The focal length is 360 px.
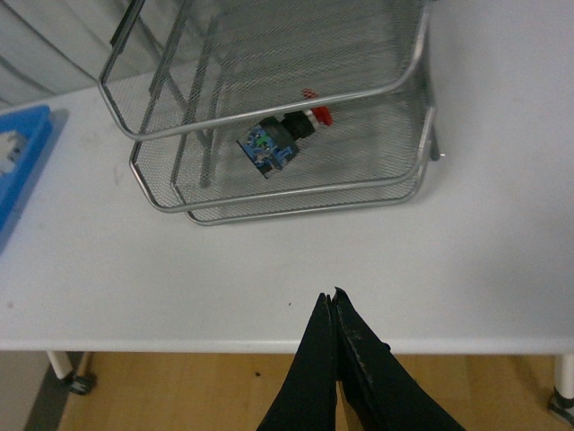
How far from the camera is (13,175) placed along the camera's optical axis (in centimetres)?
57.9

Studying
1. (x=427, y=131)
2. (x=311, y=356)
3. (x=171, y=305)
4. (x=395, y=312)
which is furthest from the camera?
(x=171, y=305)

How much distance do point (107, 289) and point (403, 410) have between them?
1.469 ft

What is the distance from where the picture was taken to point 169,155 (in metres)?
0.385

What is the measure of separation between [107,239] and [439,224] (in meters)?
0.408

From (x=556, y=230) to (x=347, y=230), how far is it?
18.4 centimetres

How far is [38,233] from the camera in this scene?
523mm

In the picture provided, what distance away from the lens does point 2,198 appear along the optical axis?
0.560 meters

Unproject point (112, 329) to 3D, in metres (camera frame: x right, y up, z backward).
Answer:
(-0.200, -0.126, -0.405)

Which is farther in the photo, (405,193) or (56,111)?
(56,111)

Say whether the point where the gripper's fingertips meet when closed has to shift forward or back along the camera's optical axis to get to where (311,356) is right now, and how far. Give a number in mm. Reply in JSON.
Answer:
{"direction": "back", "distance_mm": 27}

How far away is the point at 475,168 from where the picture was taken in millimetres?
359

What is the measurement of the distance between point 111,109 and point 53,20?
356 mm

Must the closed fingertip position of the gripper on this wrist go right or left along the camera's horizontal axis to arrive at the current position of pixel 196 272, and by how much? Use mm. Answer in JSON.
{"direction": "left", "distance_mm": 110}

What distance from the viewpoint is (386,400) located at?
0.062 m

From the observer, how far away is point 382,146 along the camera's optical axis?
40.1 cm

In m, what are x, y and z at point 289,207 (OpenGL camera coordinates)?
(0.002, 0.013, -0.404)

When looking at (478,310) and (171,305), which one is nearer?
(478,310)

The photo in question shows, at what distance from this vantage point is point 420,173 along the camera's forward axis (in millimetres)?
316

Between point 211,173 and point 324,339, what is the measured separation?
0.409m

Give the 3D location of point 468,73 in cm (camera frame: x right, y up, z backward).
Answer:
(21.3, 17.3, -41.7)

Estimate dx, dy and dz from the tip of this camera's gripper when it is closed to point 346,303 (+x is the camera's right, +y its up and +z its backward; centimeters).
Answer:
(0.7, 0.1, 0.8)

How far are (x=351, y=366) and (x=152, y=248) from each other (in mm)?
407

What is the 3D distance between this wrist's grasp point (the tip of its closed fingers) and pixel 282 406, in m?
0.041

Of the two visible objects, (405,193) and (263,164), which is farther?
(405,193)

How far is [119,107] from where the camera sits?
12.30 inches

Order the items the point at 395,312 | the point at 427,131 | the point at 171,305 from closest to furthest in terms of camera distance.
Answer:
the point at 427,131, the point at 395,312, the point at 171,305
